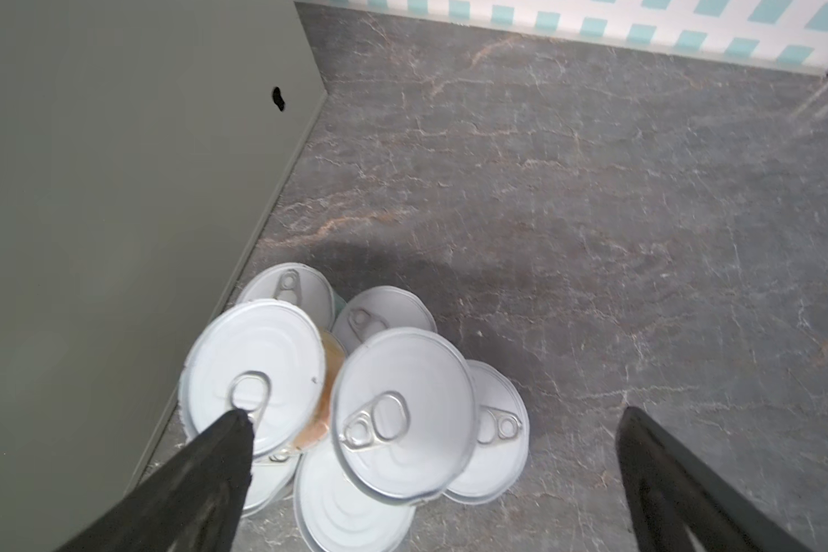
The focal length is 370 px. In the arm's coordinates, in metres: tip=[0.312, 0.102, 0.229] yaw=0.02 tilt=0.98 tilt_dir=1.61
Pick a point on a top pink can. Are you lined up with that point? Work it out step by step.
Top pink can: at (400, 411)
Spot straight below the gripper: (437, 440)
Error right in the image ≈ -0.018 m
Error up in the image ≈ 0.011 m
Image right, in the arm's axes = (cos(yaw), sin(yaw)) = (cos(0.02), sin(0.02)) = (1.000, 0.020)
Image up, in the arm's axes = (-sin(yaw), cos(yaw)) = (-0.020, 1.000)
Move = error right × image right + error up × image up = -0.018 × (1.000, 0.020) + 0.011 × (-0.020, 1.000) = (-0.018, 0.011) m
Goal = tip + move = (0.312, 0.102) + (-0.018, 0.011) = (0.294, 0.113) m
Distance to move = √((-0.018)² + 0.011²) = 0.021 m
Lined up (within 0.02 m)? 0.021 ≥ 0.02, so no
